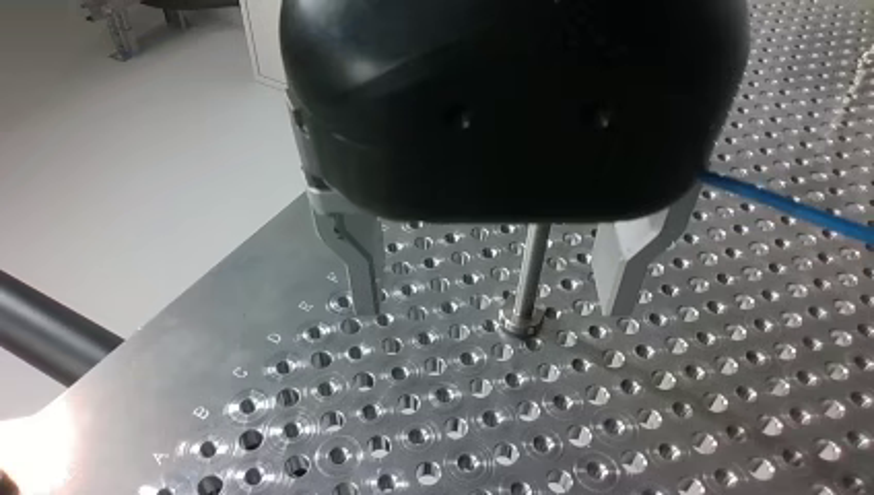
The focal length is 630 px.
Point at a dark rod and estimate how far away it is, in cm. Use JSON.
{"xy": [50, 335], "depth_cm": 28.5}
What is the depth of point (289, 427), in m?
0.23
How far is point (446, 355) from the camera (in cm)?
25.3
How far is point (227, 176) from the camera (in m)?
1.47
